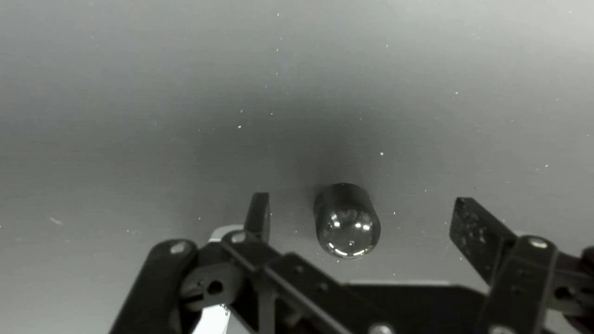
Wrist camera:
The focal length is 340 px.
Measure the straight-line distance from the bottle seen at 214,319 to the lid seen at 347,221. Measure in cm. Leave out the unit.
13.5
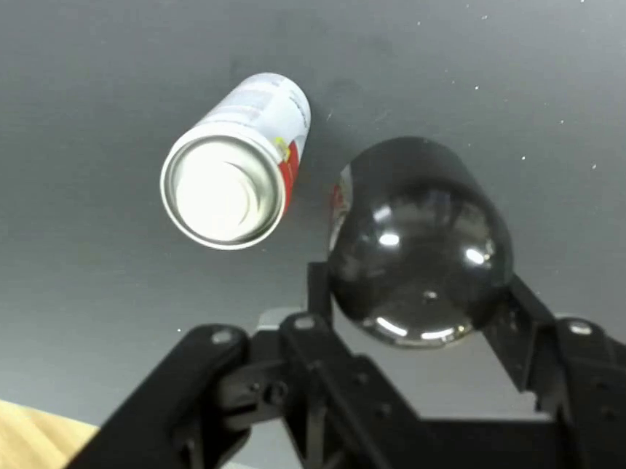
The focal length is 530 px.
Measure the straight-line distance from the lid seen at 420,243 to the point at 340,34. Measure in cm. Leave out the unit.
22.2
